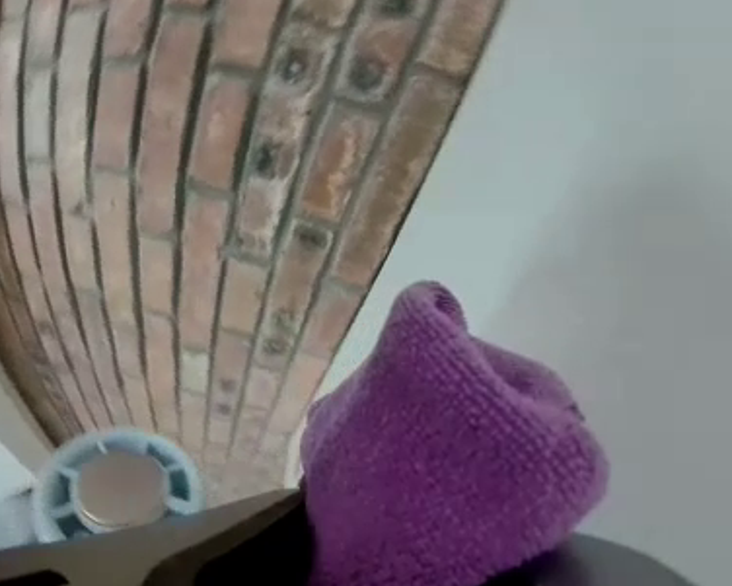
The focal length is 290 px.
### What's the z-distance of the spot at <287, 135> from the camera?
26.8 cm

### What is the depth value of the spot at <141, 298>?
34.1 cm

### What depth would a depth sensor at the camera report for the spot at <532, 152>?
17.5 cm

